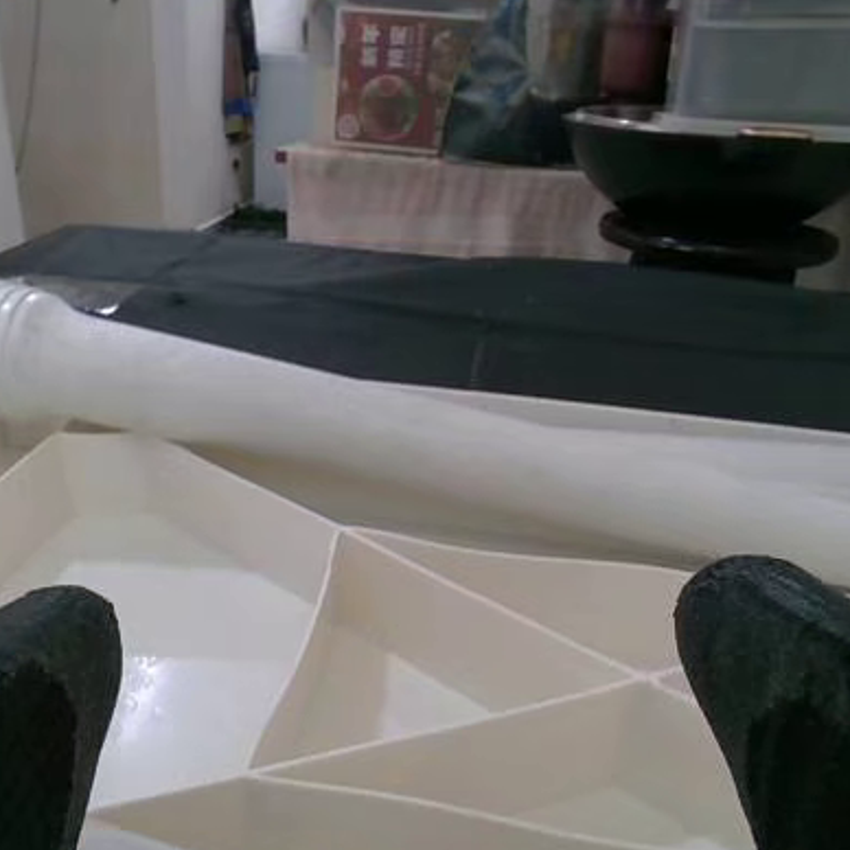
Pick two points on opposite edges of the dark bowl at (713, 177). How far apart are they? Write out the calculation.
Real span ≈ 25.9 cm
Edges: (573, 155), (842, 197)
Span in the image = sqrt((842 - 573)^2 + (197 - 155)^2) = 272 px
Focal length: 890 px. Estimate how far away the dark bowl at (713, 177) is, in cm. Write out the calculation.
Depth = focal length * real span / span in the image = 890 * 25.9 / 272 = 84.7 cm
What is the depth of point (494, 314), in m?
0.624
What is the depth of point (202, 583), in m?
0.289
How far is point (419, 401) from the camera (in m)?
0.324
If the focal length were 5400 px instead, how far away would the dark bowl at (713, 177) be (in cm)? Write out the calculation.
Depth = focal length * real span / span in the image = 5400 * 25.9 / 272 = 514.2 cm
